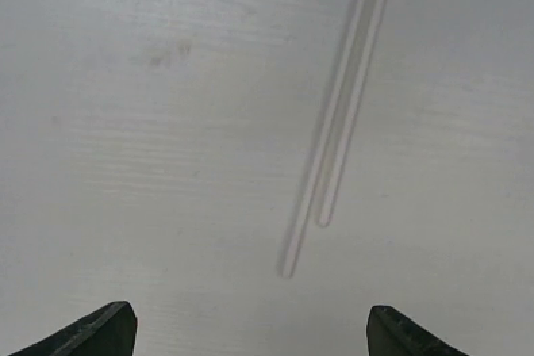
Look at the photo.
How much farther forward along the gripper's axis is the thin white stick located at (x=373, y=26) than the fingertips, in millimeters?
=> 176 mm.
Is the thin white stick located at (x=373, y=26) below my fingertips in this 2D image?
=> No.
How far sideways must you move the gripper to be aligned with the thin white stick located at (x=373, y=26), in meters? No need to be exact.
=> Right: 0.06 m.
